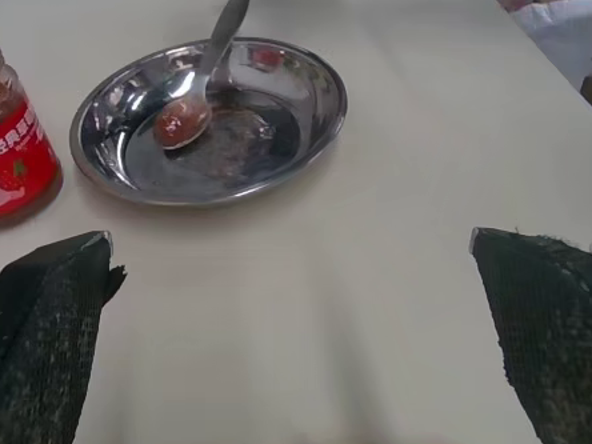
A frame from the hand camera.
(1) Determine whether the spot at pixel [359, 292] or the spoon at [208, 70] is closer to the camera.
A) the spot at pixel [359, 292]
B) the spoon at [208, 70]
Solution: A
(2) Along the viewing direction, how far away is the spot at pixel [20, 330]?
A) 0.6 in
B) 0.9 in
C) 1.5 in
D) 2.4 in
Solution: D
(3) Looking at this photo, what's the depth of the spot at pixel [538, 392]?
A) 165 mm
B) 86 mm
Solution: B
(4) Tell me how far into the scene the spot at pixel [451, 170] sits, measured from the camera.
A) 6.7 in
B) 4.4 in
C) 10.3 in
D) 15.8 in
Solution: C
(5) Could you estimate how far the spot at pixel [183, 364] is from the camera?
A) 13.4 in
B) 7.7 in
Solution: B
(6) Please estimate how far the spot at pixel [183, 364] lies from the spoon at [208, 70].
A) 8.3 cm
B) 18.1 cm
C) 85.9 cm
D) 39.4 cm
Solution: B
